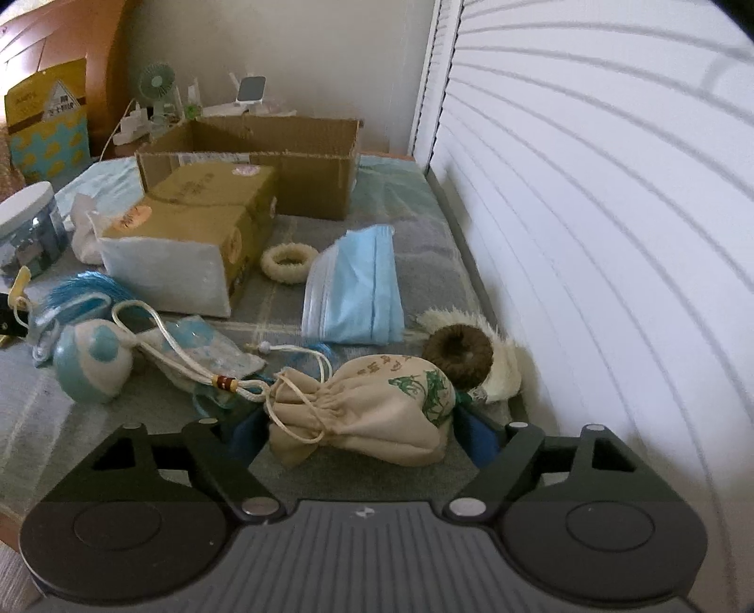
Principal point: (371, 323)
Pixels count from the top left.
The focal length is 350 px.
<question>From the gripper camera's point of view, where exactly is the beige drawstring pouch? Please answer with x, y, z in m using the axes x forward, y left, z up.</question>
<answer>(0.116, -0.007, -0.028)</answer>
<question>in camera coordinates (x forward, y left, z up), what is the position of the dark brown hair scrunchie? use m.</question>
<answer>(0.205, -0.056, -0.016)</answer>
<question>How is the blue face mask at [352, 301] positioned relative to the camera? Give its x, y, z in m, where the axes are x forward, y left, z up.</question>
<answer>(0.207, 0.008, 0.013)</answer>
